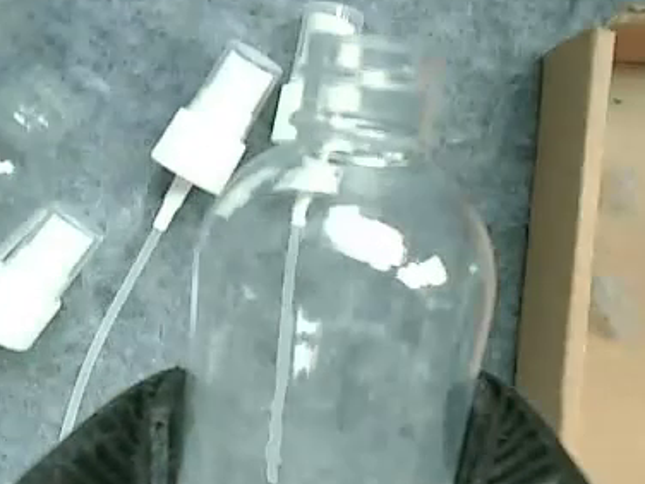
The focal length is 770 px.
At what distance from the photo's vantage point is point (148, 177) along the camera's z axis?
0.233m

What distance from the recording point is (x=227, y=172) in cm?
22.3

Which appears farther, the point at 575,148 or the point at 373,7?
the point at 373,7

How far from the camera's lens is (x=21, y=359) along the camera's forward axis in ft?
0.772

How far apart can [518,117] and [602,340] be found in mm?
75

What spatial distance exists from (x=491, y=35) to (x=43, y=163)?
0.461 ft

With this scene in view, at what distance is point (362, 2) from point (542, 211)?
0.082 meters

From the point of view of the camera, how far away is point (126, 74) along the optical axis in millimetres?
230

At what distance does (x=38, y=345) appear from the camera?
0.772 ft

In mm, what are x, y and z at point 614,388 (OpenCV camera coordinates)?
(92, 46, 247)

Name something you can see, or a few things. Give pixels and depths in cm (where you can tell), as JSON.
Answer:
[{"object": "clear plastic bottle", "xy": [333, 299]}, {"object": "brown cardboard box", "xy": [572, 215], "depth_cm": 20.4}]

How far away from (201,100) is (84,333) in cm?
8.0

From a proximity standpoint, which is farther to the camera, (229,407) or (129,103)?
(129,103)

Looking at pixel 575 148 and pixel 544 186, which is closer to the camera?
pixel 575 148

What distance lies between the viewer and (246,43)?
0.760ft

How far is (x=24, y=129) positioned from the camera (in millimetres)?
229

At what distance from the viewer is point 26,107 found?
229mm

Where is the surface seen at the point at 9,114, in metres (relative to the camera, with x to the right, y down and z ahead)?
(-0.093, -0.038, 0.229)
